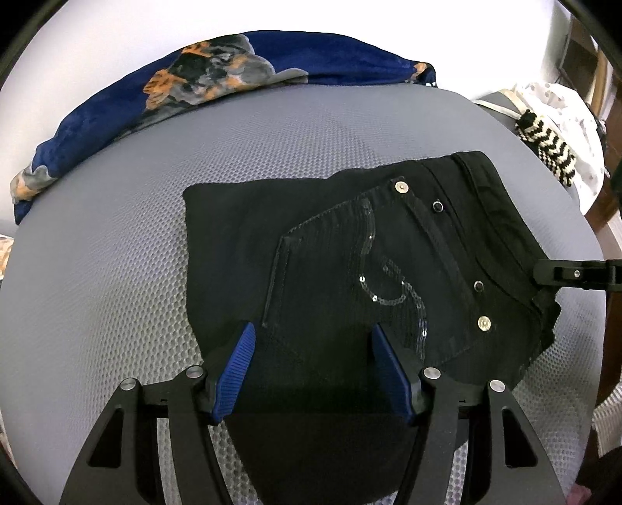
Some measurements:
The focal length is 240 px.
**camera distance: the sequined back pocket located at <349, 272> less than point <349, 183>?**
Yes.

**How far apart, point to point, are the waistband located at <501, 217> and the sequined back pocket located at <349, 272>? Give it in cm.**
13.4cm.

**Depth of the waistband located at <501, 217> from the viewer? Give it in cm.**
14.3cm.

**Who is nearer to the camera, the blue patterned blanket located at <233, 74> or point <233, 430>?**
Point <233, 430>.

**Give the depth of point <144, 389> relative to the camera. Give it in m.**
0.062m.

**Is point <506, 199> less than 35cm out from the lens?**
Yes.

